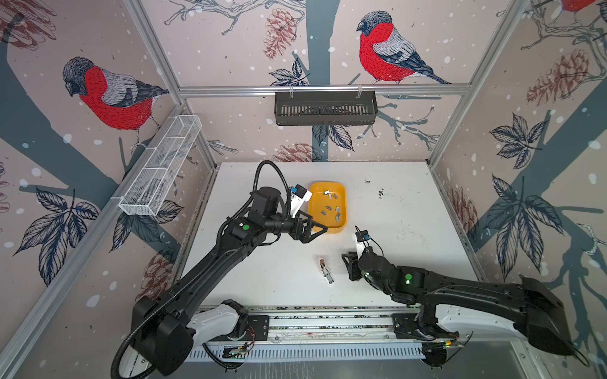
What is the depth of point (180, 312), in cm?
40.4
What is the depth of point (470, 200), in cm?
96.6
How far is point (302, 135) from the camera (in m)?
1.15
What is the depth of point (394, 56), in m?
0.87
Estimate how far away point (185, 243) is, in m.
1.00
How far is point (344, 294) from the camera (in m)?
0.82
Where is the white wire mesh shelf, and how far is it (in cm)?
(143, 196), 71.0 cm
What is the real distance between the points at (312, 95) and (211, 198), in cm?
67.5
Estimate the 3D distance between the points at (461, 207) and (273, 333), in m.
0.93
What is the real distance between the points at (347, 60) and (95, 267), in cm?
106.0
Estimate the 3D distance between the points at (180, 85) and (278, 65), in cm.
41.4
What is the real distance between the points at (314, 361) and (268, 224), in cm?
45.2
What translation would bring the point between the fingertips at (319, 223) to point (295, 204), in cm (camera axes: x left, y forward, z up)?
7.0, -6.2, 6.6
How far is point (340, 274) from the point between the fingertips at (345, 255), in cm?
11.6
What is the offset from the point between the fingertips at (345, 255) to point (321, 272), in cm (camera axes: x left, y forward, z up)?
7.8, 5.4, -8.2
